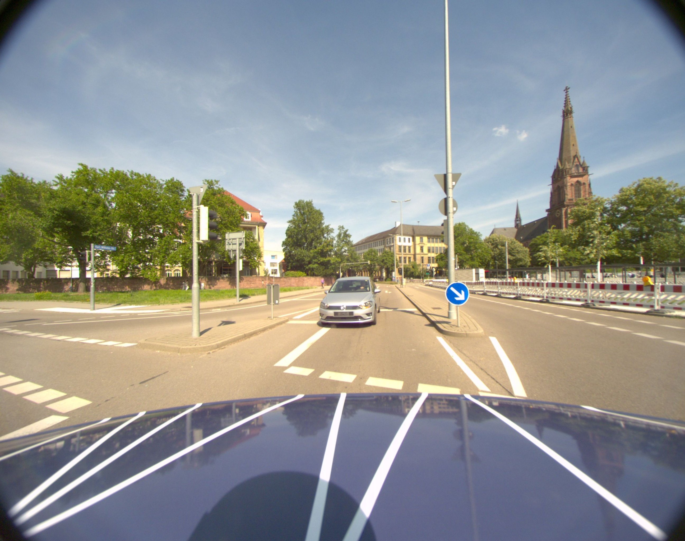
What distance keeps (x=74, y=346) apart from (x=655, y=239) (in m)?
76.1

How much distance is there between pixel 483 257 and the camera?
259ft

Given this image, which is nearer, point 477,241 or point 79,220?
point 79,220

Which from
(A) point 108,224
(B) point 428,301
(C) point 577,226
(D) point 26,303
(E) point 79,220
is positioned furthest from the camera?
(C) point 577,226

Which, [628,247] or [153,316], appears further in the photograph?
[628,247]

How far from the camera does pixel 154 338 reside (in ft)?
23.0

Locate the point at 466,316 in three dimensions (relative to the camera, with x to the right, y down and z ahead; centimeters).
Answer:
(415, 148, 815)

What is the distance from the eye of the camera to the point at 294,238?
6709cm

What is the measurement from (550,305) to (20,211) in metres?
58.0

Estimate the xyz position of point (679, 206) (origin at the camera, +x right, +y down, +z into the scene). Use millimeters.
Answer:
(61123, -12040, 43762)

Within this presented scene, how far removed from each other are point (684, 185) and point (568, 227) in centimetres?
1680

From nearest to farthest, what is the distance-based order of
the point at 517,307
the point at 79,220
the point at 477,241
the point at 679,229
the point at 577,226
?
1. the point at 517,307
2. the point at 79,220
3. the point at 679,229
4. the point at 577,226
5. the point at 477,241

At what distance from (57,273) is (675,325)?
97.3 m

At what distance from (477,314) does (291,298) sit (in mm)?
16782

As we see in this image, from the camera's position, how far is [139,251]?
1478 inches

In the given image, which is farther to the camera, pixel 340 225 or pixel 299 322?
pixel 340 225

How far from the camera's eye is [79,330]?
829 cm

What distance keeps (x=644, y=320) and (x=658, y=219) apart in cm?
6203

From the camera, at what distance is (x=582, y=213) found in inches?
2265

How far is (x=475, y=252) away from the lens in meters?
79.4

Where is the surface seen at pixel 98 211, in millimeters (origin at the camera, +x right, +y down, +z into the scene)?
(-24776, -6218, 24326)

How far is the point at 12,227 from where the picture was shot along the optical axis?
32053mm

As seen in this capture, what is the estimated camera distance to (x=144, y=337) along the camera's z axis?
711cm
